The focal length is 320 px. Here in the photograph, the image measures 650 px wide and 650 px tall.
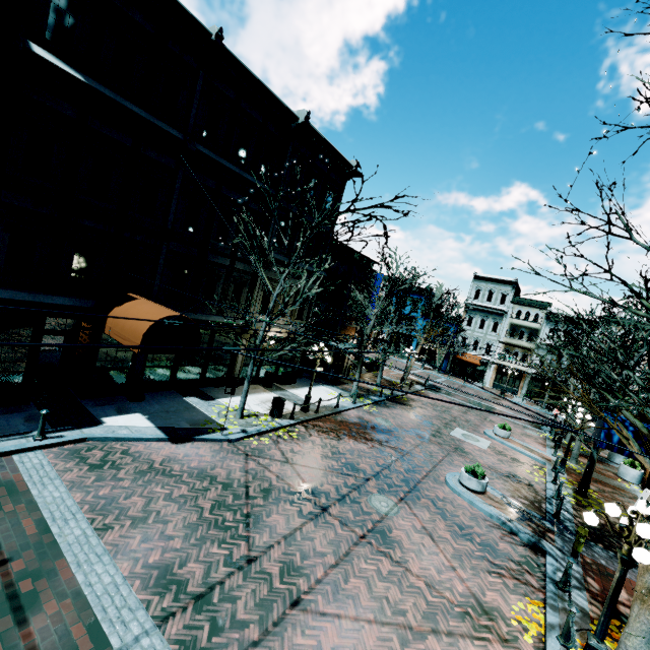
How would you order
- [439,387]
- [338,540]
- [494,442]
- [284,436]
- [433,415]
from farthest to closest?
[439,387] > [433,415] > [494,442] > [284,436] > [338,540]

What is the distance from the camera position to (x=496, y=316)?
4303 cm

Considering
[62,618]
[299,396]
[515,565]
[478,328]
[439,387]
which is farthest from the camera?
[478,328]

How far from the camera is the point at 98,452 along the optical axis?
9453 millimetres

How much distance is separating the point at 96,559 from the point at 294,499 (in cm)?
488

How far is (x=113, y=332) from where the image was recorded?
33.6ft

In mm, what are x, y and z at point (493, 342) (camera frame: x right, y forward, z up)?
(22094, 42719, -2336)

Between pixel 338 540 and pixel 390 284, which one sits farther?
pixel 390 284

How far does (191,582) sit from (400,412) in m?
16.8

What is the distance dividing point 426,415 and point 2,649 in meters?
20.9

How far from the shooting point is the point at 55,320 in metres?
12.0

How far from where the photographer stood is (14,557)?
5918 mm

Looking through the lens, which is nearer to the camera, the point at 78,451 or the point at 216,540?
the point at 216,540

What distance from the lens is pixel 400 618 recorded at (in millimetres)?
6688

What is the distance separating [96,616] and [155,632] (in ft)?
3.26

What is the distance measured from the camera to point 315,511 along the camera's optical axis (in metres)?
9.32

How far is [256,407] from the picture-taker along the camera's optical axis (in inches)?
609

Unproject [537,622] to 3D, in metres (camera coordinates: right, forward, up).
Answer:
(4.89, 7.47, -6.83)

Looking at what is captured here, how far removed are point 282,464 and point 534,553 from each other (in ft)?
27.3

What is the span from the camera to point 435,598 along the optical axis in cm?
738

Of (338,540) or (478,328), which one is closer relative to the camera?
(338,540)

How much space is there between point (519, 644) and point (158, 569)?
757 cm

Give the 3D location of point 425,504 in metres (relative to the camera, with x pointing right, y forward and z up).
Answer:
(3.44, 11.16, -6.16)
